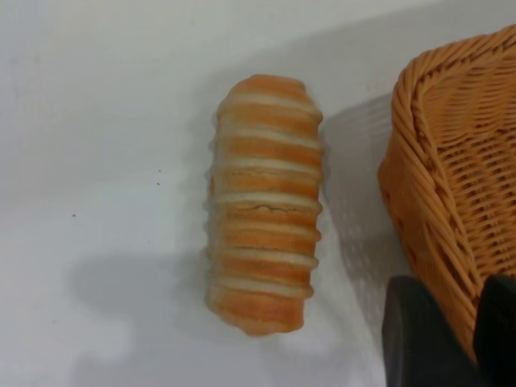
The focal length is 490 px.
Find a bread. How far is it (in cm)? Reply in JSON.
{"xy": [266, 171], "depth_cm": 26.7}
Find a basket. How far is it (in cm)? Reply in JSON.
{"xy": [429, 207], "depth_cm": 22.2}
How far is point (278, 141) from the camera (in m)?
0.274
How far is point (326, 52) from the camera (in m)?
0.332
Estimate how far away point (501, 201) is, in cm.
31.8
